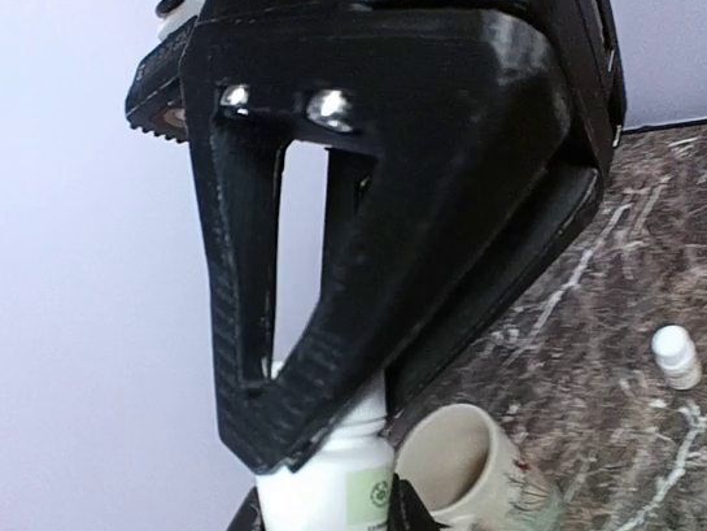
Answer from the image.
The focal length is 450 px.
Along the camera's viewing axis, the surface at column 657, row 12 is 44.6 cm out.
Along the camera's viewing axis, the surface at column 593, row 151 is 7.0 cm out.
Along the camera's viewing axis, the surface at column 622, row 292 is 43.5 cm out.
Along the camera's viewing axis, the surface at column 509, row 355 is 51.3 cm out.
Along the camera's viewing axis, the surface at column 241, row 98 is 6.3 cm out.
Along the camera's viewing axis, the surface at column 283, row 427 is 6.9 cm out.
